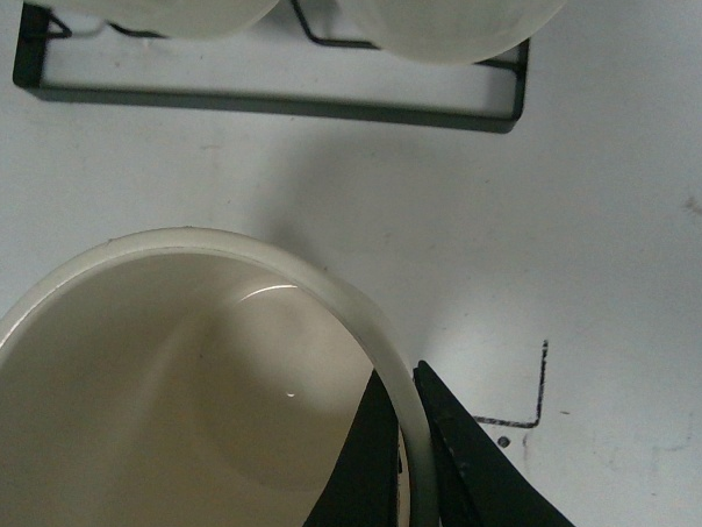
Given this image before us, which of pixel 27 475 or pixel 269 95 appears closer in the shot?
pixel 27 475

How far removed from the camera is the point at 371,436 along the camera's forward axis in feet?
0.243

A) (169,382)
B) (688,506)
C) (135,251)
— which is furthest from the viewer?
(688,506)

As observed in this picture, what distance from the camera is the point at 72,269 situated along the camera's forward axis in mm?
84

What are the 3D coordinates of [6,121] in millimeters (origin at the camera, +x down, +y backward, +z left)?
(-68, -217, 165)

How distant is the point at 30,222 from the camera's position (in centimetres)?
21.2

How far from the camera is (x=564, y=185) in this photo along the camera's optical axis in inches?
7.65

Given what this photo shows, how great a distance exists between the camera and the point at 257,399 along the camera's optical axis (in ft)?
0.522

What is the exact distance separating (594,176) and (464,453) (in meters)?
0.163

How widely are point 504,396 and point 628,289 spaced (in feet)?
0.218

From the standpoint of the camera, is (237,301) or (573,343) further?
(573,343)

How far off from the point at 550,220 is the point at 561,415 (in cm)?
8.0

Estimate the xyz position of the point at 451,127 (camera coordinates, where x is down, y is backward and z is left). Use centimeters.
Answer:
(-5.8, -19.9, -4.3)

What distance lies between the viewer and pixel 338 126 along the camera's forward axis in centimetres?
20.4

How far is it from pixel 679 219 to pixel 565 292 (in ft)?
0.182

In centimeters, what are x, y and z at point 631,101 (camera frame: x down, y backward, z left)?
(-6.8, -19.5, -11.8)

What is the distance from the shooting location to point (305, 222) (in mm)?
201

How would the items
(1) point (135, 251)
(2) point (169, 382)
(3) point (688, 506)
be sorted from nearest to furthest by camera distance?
(1) point (135, 251) → (2) point (169, 382) → (3) point (688, 506)

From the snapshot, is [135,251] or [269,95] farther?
[269,95]

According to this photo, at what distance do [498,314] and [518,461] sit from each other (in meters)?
0.059

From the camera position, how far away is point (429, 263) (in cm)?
19.6

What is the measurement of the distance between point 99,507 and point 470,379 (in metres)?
0.136

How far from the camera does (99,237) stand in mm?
208
